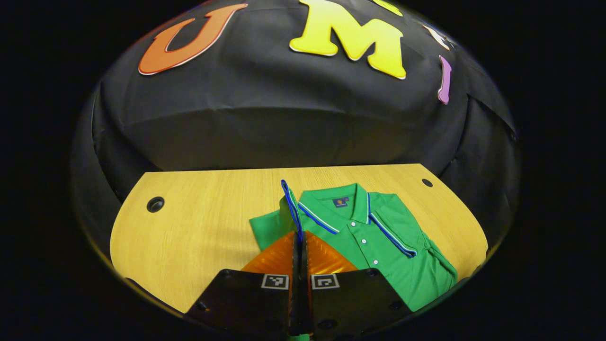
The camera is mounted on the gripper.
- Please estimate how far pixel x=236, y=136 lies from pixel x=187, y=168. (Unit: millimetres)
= 188
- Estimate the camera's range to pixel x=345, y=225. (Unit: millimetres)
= 248
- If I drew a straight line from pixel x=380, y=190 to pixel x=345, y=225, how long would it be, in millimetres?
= 171
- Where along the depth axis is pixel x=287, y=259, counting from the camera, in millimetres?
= 91
